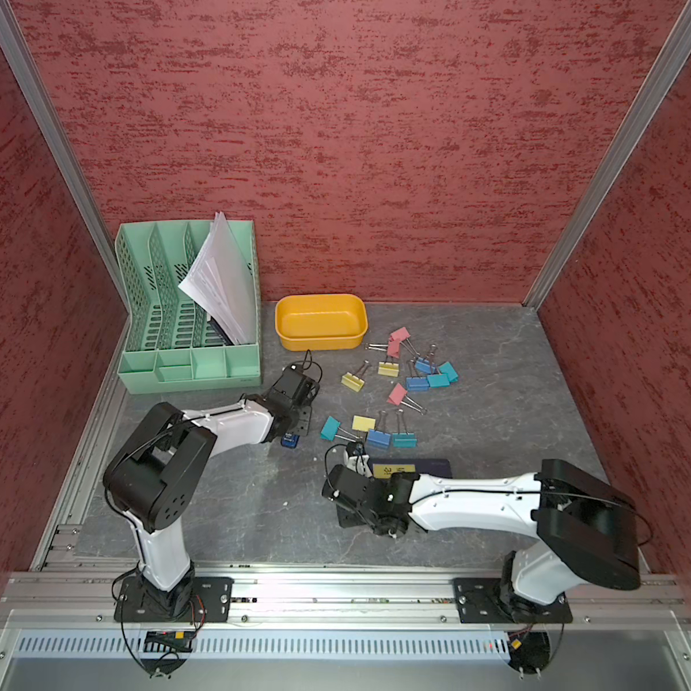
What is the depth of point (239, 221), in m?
1.039
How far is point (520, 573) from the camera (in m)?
0.624
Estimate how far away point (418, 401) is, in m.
1.028
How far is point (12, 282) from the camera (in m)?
0.774
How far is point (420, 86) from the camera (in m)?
0.809
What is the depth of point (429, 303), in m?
1.247
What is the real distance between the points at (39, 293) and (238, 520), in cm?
61.6
